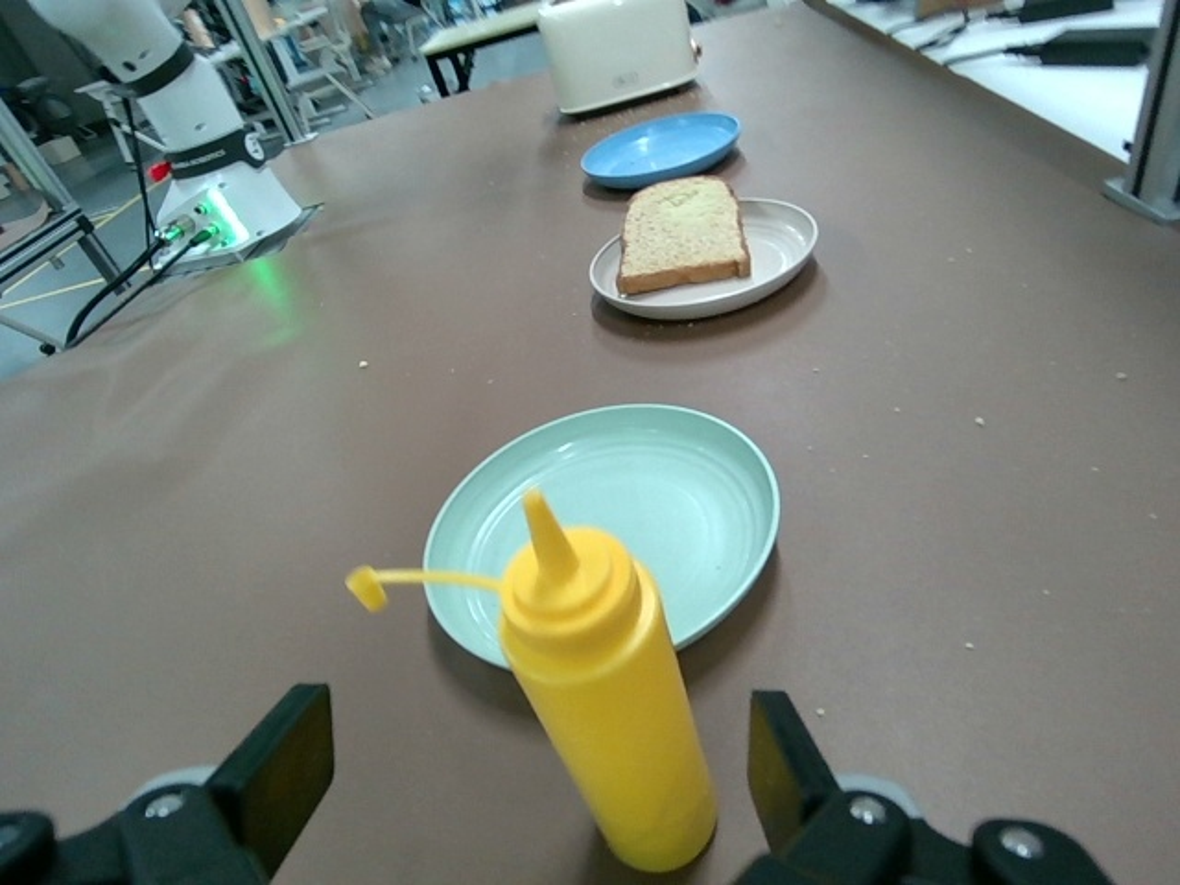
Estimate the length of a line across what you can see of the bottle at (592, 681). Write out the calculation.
Actual size ~ 4.3 cm
Edge pixels: (530, 699), (676, 658)
Apparent size = sqrt((676 - 530)**2 + (699 - 658)**2) = 152 px
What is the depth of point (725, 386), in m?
0.50
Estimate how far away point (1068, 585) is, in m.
0.32
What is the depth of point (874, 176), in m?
0.71
